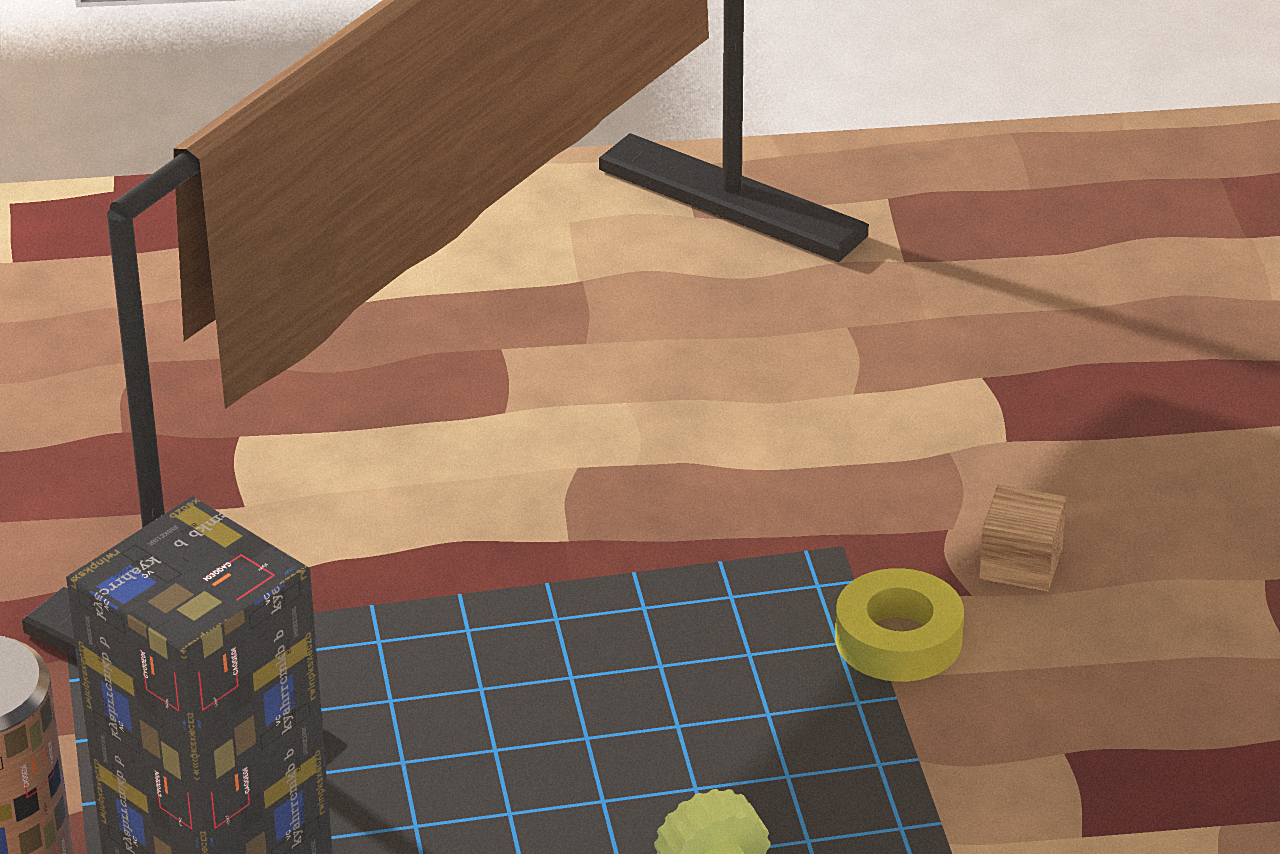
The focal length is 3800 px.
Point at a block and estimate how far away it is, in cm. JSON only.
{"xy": [1022, 537], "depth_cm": 183.7}
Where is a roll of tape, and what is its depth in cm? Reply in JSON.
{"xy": [899, 647], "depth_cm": 179.3}
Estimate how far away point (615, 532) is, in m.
1.892
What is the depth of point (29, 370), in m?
2.001
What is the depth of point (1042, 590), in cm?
185.3
